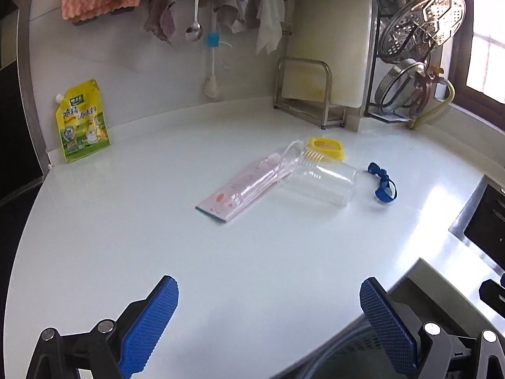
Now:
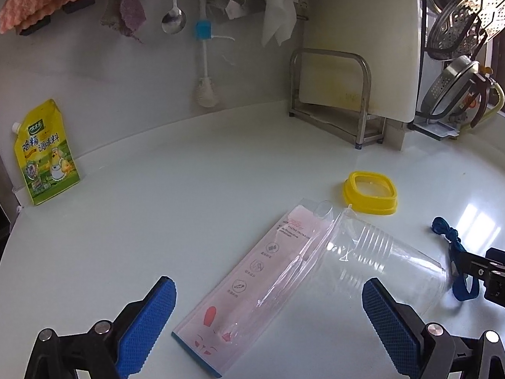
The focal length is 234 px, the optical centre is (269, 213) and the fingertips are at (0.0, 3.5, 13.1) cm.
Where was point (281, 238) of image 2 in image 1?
[263, 165]
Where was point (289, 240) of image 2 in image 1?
[267, 165]
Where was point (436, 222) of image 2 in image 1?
[371, 165]
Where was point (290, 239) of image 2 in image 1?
[267, 165]
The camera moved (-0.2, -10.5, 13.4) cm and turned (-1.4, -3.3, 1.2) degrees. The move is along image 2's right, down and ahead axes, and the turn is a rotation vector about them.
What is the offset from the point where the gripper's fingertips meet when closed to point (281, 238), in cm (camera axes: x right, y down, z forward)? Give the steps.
In image 1: (263, 165)
Lens distortion: small
Without the rotation = (263, 165) rotated by (1.4, 3.3, -1.2) degrees = (275, 159)
Shift in y = 159 - 238 = -79 px
Pixels from centre = 159 - 213 = -54 px
Depth = (focal length · move down - pixels from centre · move ahead) / shift = (234 · (-10.5) - (-54) · 13.4) / (-79) = (-2457 - (-723.6)) / (-79) = -1733.4 / (-79) = 21.9 cm
Right of the camera = (x - centre x) · depth / focal length = (281 - 269) · 21.9 / 234 = 1.1 cm
Down from the camera = (y - centre y) · depth / focal length = (238 - 213) · 21.9 / 234 = 2.3 cm
From the fingertips = (right, down, depth) - fingertips = (1.1, 2.3, 21.9) - (0.0, 3.5, 13.1) = (1.1, -1.2, 8.8) cm
If I closed now, would that point be between the fingertips? no
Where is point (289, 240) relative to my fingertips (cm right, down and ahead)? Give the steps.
In image 1: (267, 165)
Lens distortion: small
Without the rotation = (267, 165) rotated by (1.4, 3.3, -1.2) degrees = (279, 159)
Shift in y = 159 - 240 = -81 px
Pixels from centre = 159 - 213 = -54 px
Depth = (focal length · move down - pixels from centre · move ahead) / shift = (234 · (-10.5) - (-54) · 13.4) / (-81) = (-2457 - (-723.6)) / (-81) = -1733.4 / (-81) = 21.4 cm
Right of the camera = (x - centre x) · depth / focal length = (289 - 269) · 21.4 / 234 = 1.8 cm
Down from the camera = (y - centre y) · depth / focal length = (240 - 213) · 21.4 / 234 = 2.5 cm
From the fingertips = (right, down, depth) - fingertips = (1.8, 2.5, 21.4) - (0.0, 3.5, 13.1) = (1.8, -1.0, 8.3) cm
If I closed now, would that point be between the fingertips? no
